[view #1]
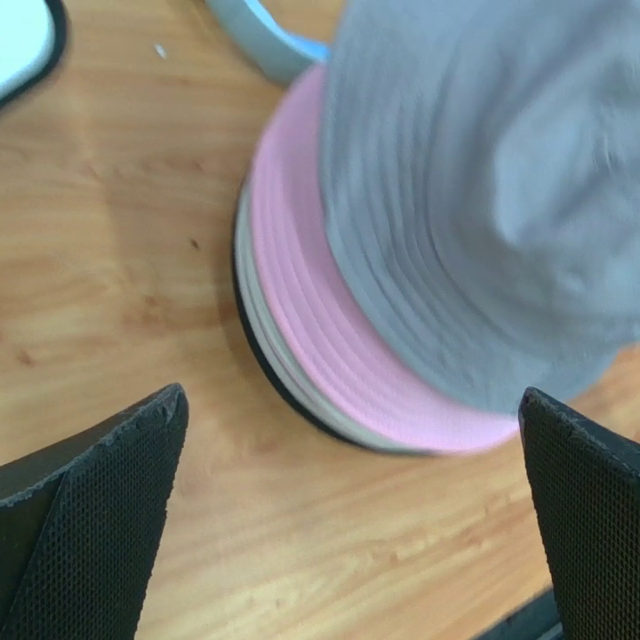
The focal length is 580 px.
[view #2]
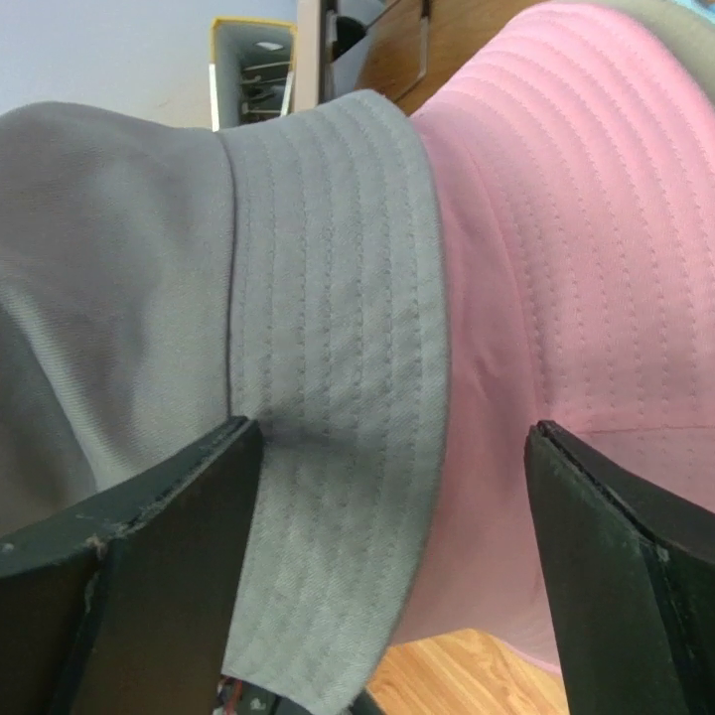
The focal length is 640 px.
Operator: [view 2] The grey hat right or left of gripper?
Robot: left
